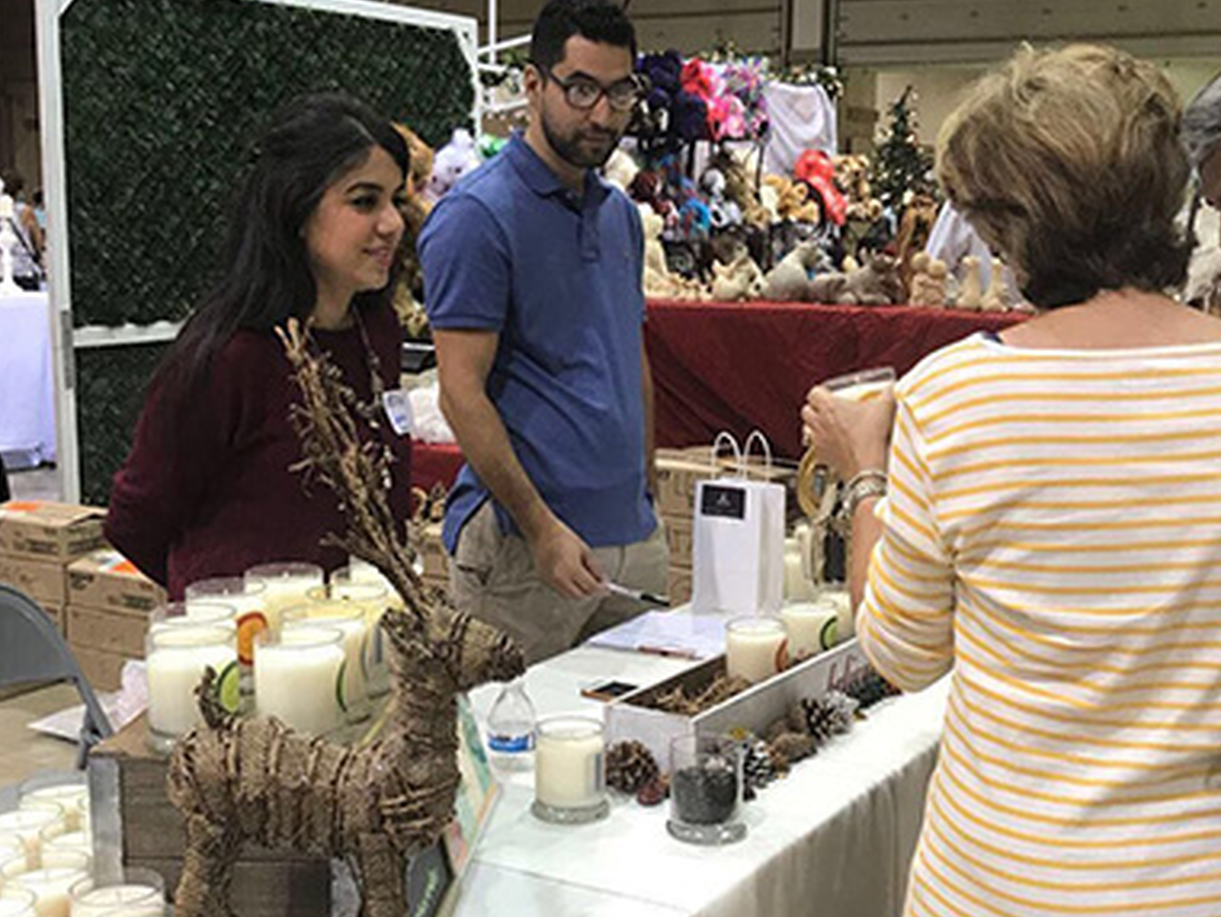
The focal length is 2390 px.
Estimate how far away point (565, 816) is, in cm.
239.6
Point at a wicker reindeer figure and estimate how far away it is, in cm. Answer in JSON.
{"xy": [318, 771], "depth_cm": 190.4}
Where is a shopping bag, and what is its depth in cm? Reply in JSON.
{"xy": [738, 537], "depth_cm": 294.8}
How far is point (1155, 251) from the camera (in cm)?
191.2
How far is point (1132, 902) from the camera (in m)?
1.915
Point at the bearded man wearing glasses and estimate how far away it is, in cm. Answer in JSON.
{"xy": [549, 354], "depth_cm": 316.8}
